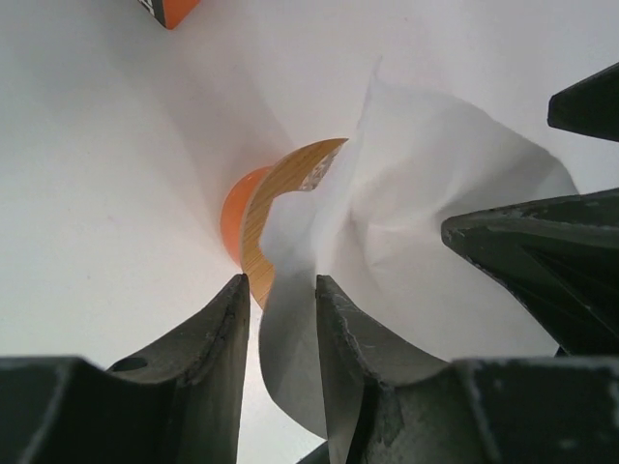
What is the distance between the camera and the spot at x=14, y=217? [mm]
Answer:
272 millimeters.
What's the distance from my viewpoint to the spot at x=55, y=326? [mm]
Answer:
287 millimeters.
Quick one: the spot at x=345, y=84 or the spot at x=113, y=217, which is farther out from the camera?
Answer:
The spot at x=345, y=84.
Of the spot at x=282, y=128 and the spot at x=361, y=318, which one is farther from the camera?
Answer:
The spot at x=282, y=128.
Please tell me the depth of the spot at x=191, y=79 as seen from the camera. [mm]
Answer:
300 millimeters.
Not the pixel distance, the real one: how far is the spot at x=191, y=79 from the spot at x=55, y=326? [mm]
Answer:
204 millimeters.
